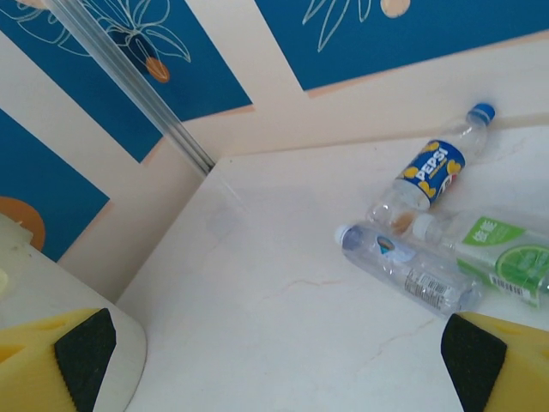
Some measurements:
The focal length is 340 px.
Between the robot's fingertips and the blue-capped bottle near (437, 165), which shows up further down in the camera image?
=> the robot's fingertips
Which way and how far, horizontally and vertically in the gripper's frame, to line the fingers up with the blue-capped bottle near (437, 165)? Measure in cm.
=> right: 20.5 centimetres, then down: 7.3 centimetres
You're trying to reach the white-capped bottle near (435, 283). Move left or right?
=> right
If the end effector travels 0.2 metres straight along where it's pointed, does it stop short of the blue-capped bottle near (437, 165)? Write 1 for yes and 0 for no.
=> 1
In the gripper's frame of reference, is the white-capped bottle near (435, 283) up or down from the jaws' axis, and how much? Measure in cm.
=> down: 14.4 centimetres
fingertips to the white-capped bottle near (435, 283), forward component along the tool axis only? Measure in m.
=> 0.193 metres
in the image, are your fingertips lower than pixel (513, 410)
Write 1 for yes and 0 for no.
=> 0
